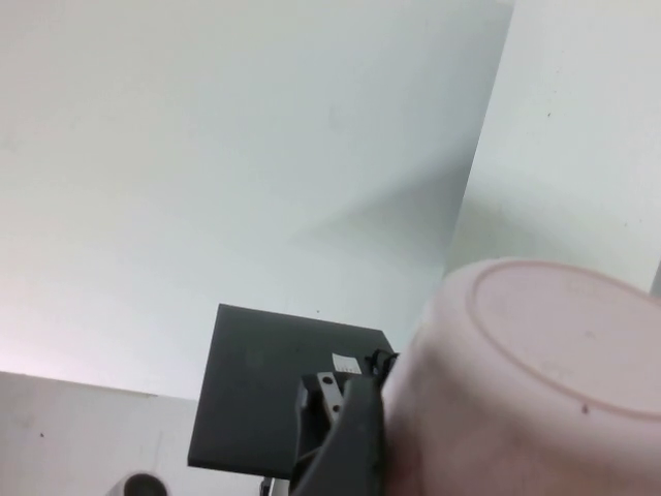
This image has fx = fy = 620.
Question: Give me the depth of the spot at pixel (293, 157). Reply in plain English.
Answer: Depth: 43.7 inches.

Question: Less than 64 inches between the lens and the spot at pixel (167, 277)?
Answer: Yes.

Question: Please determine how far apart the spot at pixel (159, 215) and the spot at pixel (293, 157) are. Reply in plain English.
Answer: About 10.1 inches apart.

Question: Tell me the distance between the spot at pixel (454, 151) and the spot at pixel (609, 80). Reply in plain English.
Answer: I get 18.1 inches.

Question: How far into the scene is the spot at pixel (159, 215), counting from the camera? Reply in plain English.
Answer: Roughly 43.3 inches.

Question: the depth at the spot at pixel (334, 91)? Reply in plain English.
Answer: Around 42.8 inches.

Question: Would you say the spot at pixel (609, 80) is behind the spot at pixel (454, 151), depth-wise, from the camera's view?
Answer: No.

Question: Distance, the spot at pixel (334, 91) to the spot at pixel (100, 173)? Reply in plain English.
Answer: About 16.6 inches, straight-line.

